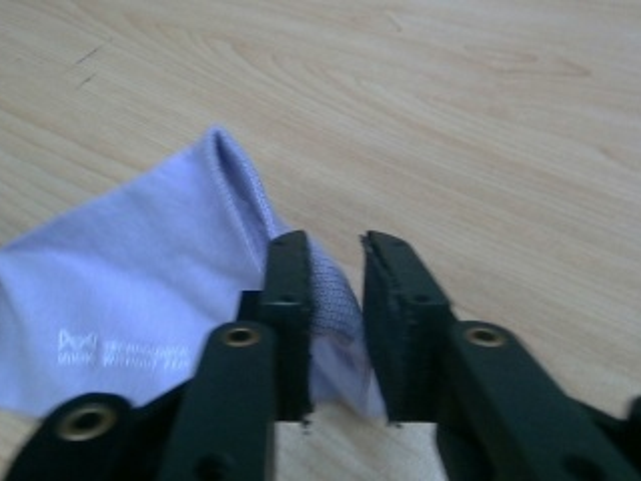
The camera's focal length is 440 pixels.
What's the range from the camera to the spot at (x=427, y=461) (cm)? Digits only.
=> 12.8
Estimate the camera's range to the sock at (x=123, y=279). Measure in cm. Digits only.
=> 15.7
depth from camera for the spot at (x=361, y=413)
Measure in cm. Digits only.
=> 13.2
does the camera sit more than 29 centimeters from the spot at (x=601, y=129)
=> no
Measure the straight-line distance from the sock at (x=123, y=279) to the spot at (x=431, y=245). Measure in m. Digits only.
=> 0.117
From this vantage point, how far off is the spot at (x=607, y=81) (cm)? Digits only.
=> 21.3
